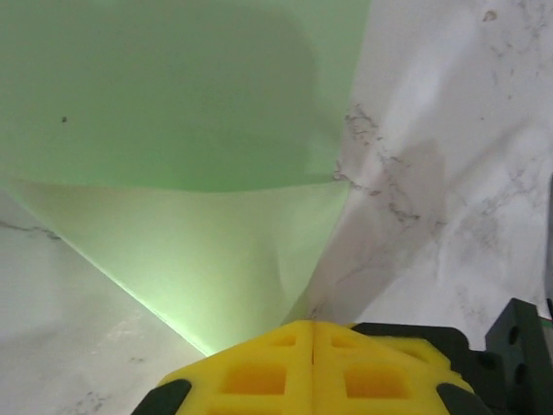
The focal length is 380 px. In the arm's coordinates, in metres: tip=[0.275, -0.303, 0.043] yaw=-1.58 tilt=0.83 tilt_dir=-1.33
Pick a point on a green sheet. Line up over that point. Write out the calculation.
Green sheet: at (171, 119)
Where the gripper would land: (245, 301)
Gap right in the image ≈ -0.014 m
Gap up in the image ≈ 0.053 m
Image right, in the arm's axes = (cos(yaw), sin(yaw)) = (cos(-1.58), sin(-1.58)) = (-0.009, -1.000)
Image up, in the arm's axes = (-sin(yaw), cos(yaw)) = (1.000, -0.009)
Move = gap right × image right + gap up × image up = -0.014 × (-0.009, -1.000) + 0.053 × (1.000, -0.009) = (0.053, 0.014) m
Target = tip + move = (0.275, -0.303) + (0.053, 0.014) = (0.328, -0.289) m
Length of the move = √(0.053² + 0.014²) = 0.055 m
Lined up already (within 0.02 m)? 0.055 ≥ 0.02, so no
